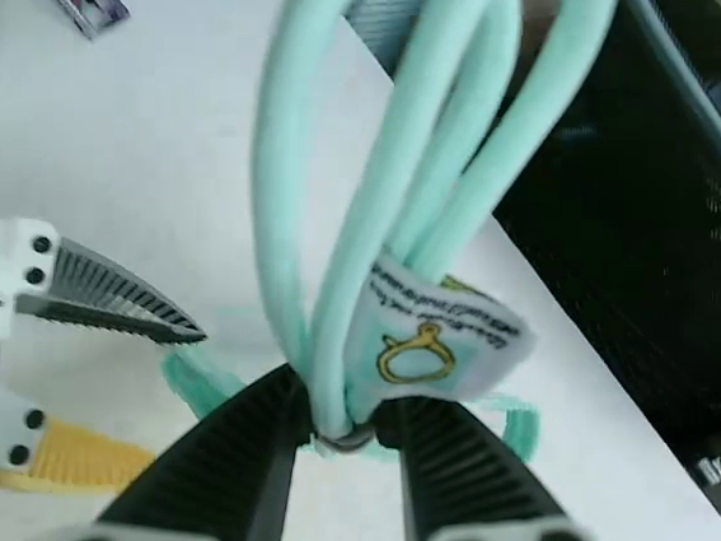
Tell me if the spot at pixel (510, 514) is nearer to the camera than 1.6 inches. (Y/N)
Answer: N
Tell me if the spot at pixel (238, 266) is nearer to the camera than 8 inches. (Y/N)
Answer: N
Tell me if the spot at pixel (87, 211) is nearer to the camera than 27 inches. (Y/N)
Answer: Y
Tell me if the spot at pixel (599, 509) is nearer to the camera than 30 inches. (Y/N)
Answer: Y
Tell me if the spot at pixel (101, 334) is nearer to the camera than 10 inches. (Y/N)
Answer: N
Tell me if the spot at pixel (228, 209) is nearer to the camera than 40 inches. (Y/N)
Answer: Y
